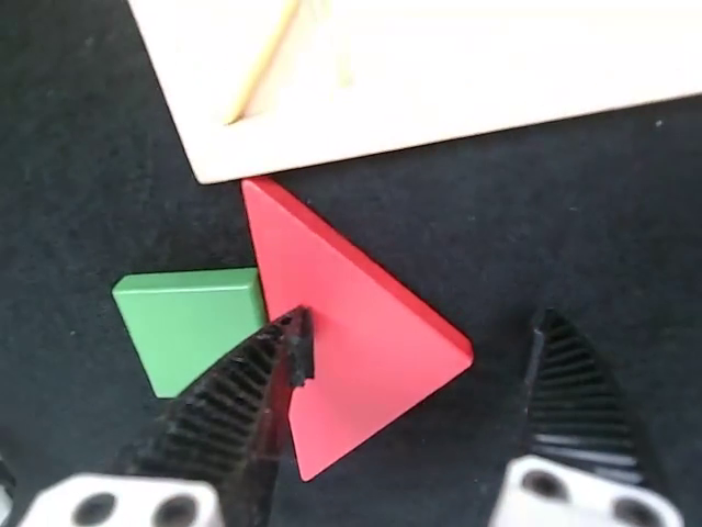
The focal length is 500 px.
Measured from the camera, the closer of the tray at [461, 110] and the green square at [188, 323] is the tray.
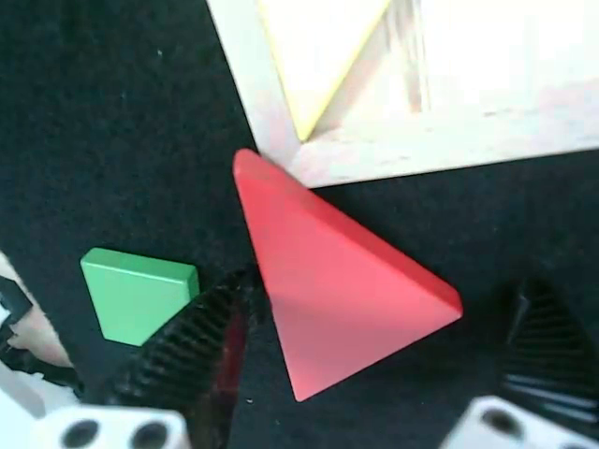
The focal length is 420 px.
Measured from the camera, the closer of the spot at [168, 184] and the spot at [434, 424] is the spot at [168, 184].
